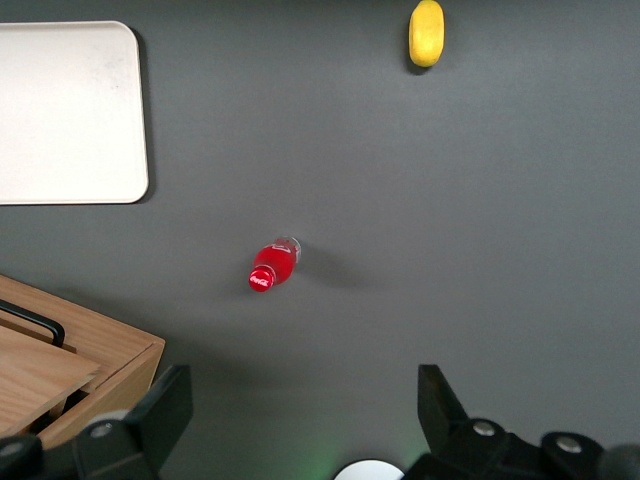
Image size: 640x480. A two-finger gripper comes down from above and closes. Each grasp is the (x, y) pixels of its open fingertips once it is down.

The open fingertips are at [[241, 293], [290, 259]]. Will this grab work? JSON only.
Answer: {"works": true}

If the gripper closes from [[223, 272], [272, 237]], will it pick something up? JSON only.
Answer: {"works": false, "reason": "misses"}

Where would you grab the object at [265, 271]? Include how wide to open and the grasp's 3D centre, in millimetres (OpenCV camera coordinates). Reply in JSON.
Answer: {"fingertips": [[257, 250], [282, 293]], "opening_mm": 62, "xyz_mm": [-67, 38, 470]}

